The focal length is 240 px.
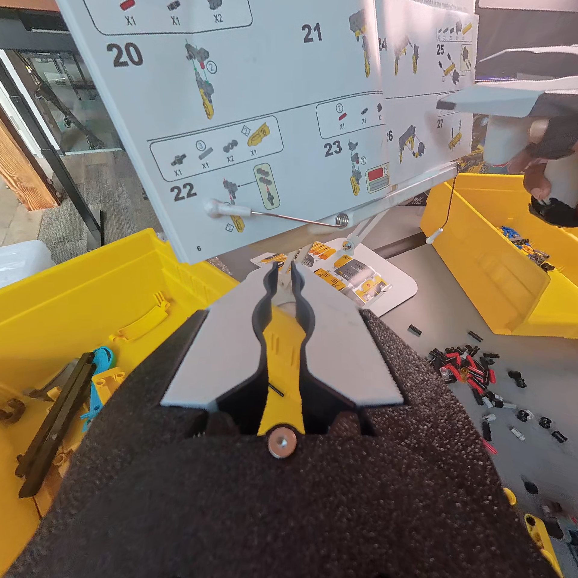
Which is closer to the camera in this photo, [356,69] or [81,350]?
[356,69]

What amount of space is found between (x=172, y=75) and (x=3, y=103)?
11.307 feet

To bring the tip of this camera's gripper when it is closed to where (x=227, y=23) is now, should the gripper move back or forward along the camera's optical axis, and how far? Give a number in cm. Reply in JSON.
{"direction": "back", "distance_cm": 2.8}

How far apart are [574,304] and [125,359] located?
0.602 m

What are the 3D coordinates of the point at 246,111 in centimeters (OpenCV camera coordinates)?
(-2.5, -10.1, 13.9)

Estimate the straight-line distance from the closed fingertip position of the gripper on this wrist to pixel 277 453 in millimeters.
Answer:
113

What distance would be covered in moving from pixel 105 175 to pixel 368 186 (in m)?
2.981

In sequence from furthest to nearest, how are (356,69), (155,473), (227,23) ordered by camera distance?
(356,69) → (227,23) → (155,473)

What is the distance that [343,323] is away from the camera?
0.090 m

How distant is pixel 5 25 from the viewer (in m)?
0.828

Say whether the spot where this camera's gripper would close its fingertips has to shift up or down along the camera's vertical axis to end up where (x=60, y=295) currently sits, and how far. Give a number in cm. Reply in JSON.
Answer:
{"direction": "down", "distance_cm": 2.0}

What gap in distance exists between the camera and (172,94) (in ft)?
0.389

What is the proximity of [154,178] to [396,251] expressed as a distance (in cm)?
40.8

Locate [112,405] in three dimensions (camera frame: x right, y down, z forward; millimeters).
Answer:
(-46, 30, 63)

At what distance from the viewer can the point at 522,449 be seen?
0.729 feet

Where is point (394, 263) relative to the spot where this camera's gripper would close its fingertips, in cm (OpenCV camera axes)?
(17.8, -2.8, 25.8)

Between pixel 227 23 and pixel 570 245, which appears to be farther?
pixel 570 245

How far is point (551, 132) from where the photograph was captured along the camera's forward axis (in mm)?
183

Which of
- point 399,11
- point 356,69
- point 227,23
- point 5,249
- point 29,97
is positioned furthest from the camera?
point 29,97

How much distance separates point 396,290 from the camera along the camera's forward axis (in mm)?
359

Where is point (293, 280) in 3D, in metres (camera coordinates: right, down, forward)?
(0.003, -0.005, 0.130)

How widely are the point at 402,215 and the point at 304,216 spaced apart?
1.472 ft

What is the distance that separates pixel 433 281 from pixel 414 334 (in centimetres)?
12.2

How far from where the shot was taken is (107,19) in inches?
4.16

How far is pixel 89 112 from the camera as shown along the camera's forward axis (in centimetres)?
324.2

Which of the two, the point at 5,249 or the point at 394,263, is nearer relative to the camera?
the point at 394,263

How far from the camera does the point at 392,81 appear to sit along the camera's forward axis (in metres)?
0.195
